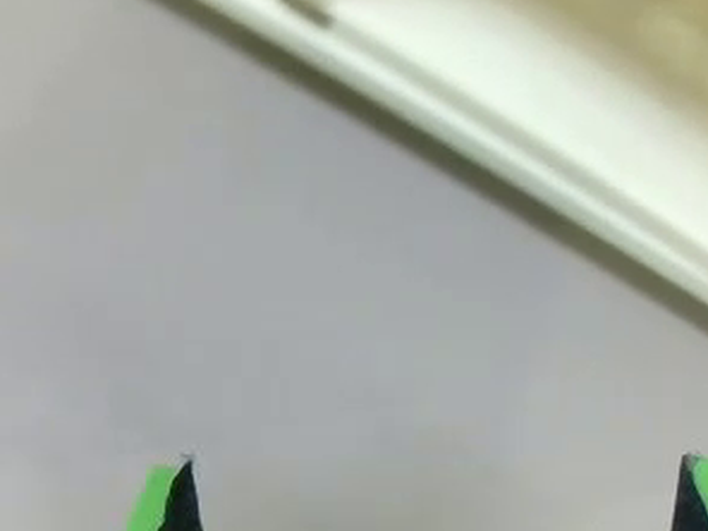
I need to know which of the surface at (589,77) and the surface at (266,65) is farther from the camera.
the surface at (266,65)
How long would a straight line from the surface at (266,65) to the surface at (84,242) be?
10 centimetres
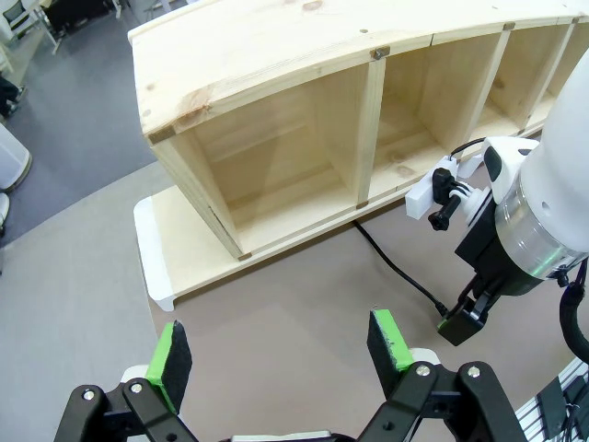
I need to know which of the surface at (113,183) and the surface at (362,289) is farther from the camera.
the surface at (113,183)
How long would a straight line from the surface at (362,289) to the surface at (26,135) be?
242 centimetres
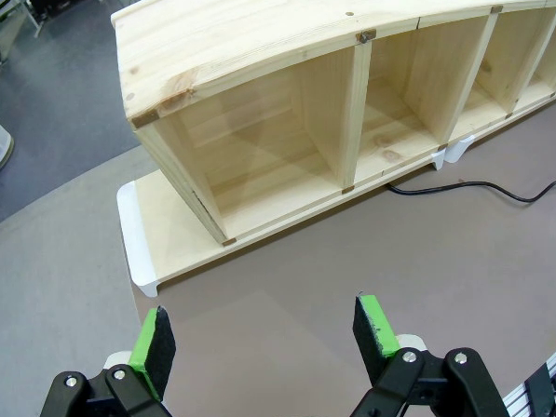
I need to know which of the surface at (44,369) and the surface at (423,92) is farther from the camera.
the surface at (44,369)
How long would a straight line from the surface at (356,134) to the surface at (265,248) be?
24 centimetres
